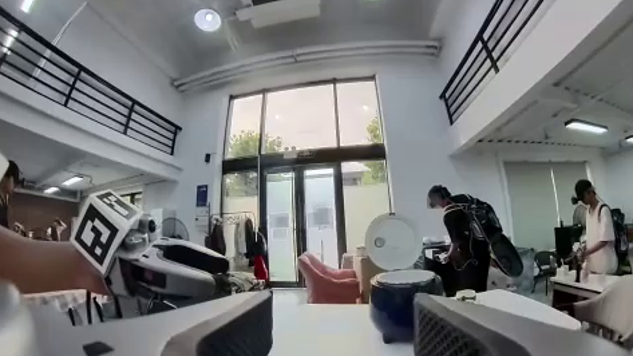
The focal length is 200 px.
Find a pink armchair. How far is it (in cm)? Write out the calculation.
Pixel: (329, 287)
Edge pixels: (304, 278), (356, 278)
Size in the image = 356 − 304 = 52 px
Actual size ≈ 56.6 cm
Distance = focal length × actual size / size in the image = 200 × 56.6 / 52 = 217.7 cm
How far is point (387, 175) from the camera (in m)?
3.788
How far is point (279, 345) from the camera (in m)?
0.615
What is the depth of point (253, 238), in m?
3.369
